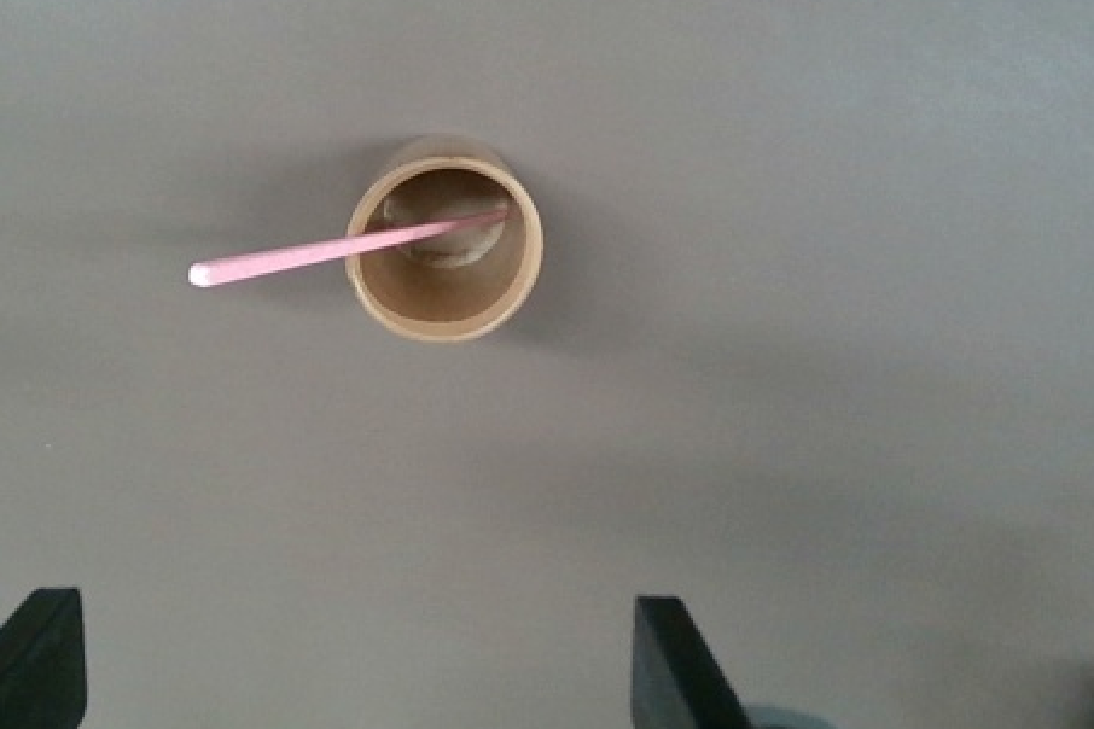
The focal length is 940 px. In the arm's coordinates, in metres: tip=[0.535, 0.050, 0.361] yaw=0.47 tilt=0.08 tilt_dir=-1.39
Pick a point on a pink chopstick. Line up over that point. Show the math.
Pink chopstick: pixel (225, 271)
Spot straight below the gripper: (413, 284)
Error right in the image ≈ -0.060 m
Error up in the image ≈ 0.032 m
Image right, in the arm's axes = (cos(yaw), sin(yaw)) = (cos(0.47), sin(0.47)) = (0.892, 0.453)
Image up, in the arm's axes = (-sin(yaw), cos(yaw)) = (-0.453, 0.892)
Move = error right × image right + error up × image up = -0.060 × (0.892, 0.453) + 0.032 × (-0.453, 0.892) = (-0.068, 0.001) m
New position = tip + move = (0.535, 0.050) + (-0.068, 0.001) = (0.467, 0.051) m
Length of the move = √((-0.068)² + 0.001²) = 0.068 m
Lined up to begin with (within 0.02 m)? 0.068 ≥ 0.02, so no
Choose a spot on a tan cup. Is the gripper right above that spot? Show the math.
Tan cup: pixel (452, 286)
Spot straight below the gripper: (413, 284)
Error right in the image ≈ 0.019 m
Error up in the image ≈ -0.004 m
Image right, in the arm's axes = (cos(yaw), sin(yaw)) = (cos(0.47), sin(0.47)) = (0.892, 0.453)
Image up, in the arm's axes = (-sin(yaw), cos(yaw)) = (-0.453, 0.892)
Move = error right × image right + error up × image up = 0.019 × (0.892, 0.453) + (-0.004) × (-0.453, 0.892) = (0.019, 0.005) m
New position = tip + move = (0.535, 0.050) + (0.019, 0.005) = (0.554, 0.055) m
Length of the move = √(0.019² + 0.005²) = 0.01965 m
Lined up (within 0.02 m)? 0.01965 < 0.02, so yes
